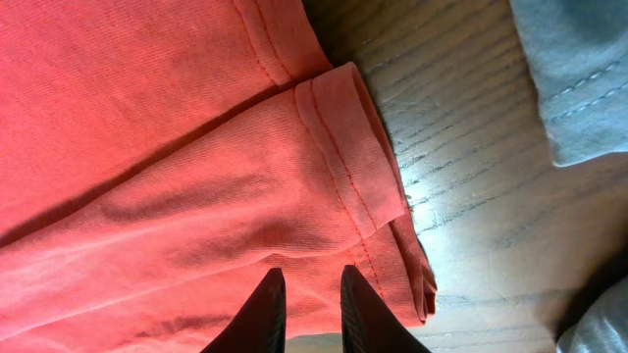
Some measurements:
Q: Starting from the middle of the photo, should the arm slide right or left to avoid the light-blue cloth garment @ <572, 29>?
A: Left
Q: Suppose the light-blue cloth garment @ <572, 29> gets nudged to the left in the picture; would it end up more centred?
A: Yes
